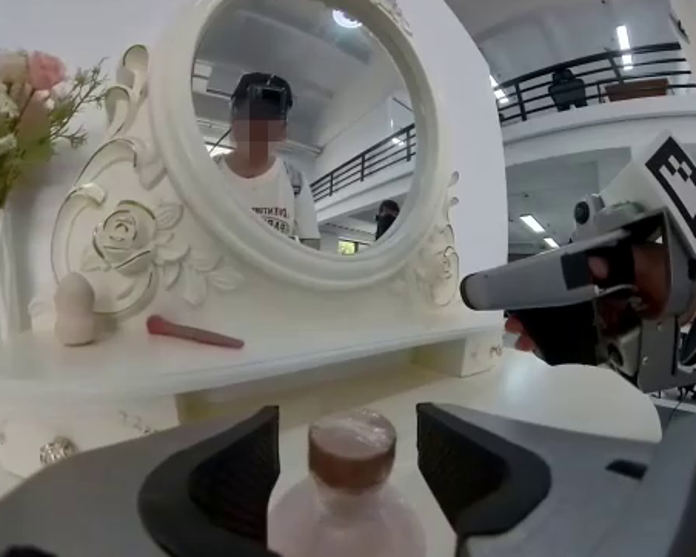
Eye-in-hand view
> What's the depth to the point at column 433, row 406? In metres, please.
0.075 m
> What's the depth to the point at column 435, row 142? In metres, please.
0.460 m
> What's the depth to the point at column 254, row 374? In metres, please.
0.156 m
